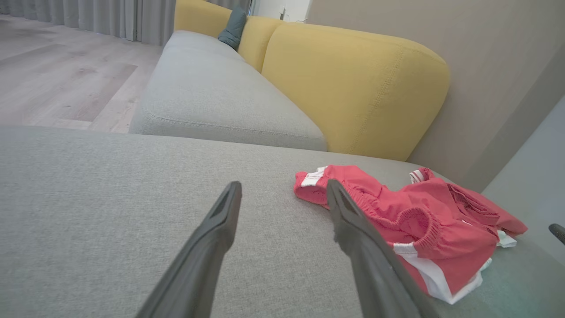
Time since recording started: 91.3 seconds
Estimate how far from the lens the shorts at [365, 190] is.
0.270 m
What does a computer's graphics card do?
It processes the images and video that are shown on the screen.
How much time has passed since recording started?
91.3 seconds
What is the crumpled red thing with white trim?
A piece of clothing
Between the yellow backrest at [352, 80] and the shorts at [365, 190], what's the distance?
0.538 m
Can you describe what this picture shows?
A gripper with two dark fingers is held over a grey sofa with yellow backrests, where a crumpled red and white garment is lying.
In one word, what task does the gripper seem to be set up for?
Folding
